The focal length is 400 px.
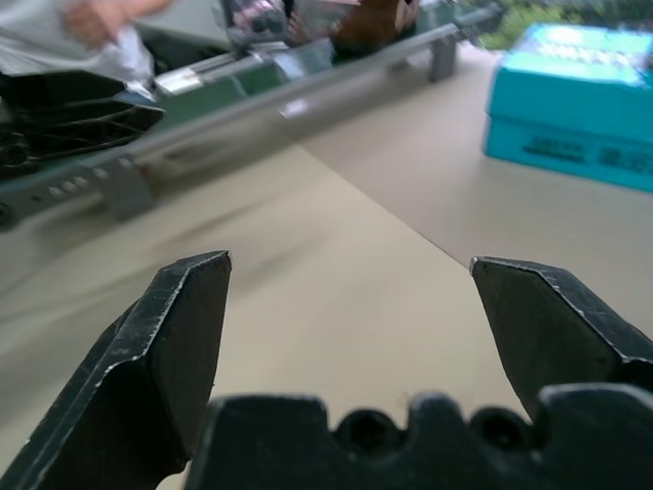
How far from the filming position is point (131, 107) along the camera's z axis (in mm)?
290

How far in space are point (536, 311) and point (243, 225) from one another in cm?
29.5

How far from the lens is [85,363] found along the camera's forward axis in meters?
0.059

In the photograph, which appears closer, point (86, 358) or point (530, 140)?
point (86, 358)

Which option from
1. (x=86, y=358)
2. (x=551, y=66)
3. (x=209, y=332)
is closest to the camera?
(x=86, y=358)

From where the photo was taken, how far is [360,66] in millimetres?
420

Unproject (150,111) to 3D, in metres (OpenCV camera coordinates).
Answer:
(-0.129, -0.099, 0.302)

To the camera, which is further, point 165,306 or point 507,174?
point 507,174

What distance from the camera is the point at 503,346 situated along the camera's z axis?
0.089m

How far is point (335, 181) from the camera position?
15.51 inches

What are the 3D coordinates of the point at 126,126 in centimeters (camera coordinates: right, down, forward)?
(-14.5, -8.7, 29.8)

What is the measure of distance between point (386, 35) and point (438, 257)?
272mm

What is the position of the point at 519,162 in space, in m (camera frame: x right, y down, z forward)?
(0.199, -0.081, 0.405)

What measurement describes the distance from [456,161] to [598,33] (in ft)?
0.637

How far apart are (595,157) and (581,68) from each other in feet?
0.258

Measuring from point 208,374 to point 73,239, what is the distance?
343 mm

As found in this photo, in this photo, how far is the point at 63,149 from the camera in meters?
0.279

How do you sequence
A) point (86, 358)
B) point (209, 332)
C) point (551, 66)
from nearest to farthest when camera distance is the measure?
point (86, 358)
point (209, 332)
point (551, 66)

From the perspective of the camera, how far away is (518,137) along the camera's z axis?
1.275ft

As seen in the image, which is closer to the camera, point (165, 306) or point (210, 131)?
point (165, 306)

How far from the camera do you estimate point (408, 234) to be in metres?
0.326

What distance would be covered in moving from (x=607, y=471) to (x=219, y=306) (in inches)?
2.93

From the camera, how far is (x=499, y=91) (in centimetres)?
37.2
